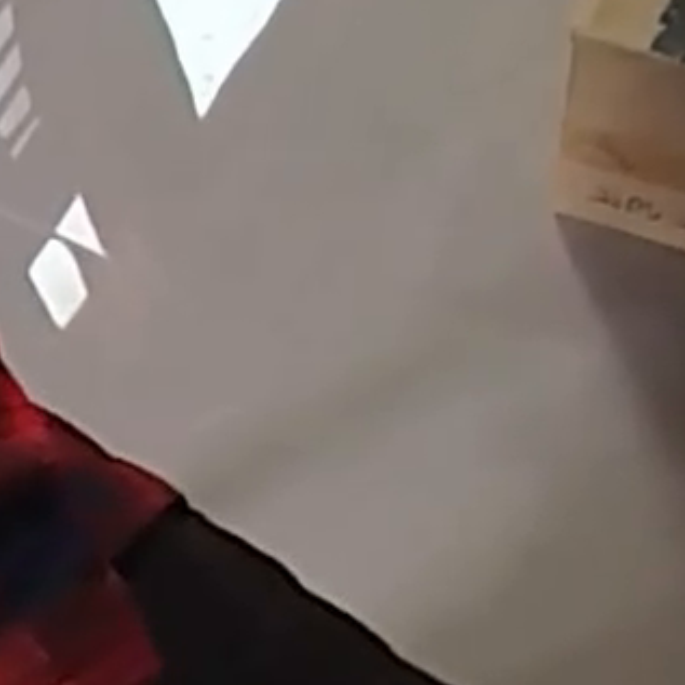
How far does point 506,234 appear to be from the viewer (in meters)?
0.934

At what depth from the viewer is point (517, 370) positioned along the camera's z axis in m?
0.883

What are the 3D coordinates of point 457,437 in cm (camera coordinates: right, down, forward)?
(6.7, 5.5, 88.3)

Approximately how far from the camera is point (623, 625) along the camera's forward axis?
859mm

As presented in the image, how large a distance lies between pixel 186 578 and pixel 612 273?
0.545 m

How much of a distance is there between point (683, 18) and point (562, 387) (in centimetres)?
23.5

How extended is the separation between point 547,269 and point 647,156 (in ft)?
0.376

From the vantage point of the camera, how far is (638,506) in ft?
2.804

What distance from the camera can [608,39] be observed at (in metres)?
0.740

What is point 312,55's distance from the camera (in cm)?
210.6

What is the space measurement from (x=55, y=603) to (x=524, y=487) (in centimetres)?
59.9

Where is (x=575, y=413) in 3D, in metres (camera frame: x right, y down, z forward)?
(0.134, 0.041, 0.866)

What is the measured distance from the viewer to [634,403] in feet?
2.834

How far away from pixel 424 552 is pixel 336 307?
17.4 centimetres

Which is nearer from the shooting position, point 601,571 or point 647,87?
point 647,87

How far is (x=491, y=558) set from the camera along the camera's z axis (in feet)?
2.865

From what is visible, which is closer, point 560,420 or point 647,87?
point 647,87

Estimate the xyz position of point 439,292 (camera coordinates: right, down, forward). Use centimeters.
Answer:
(6.0, -3.1, 93.3)

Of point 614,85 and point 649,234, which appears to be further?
point 649,234

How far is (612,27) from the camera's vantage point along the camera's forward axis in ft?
2.442

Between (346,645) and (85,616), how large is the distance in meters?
0.151
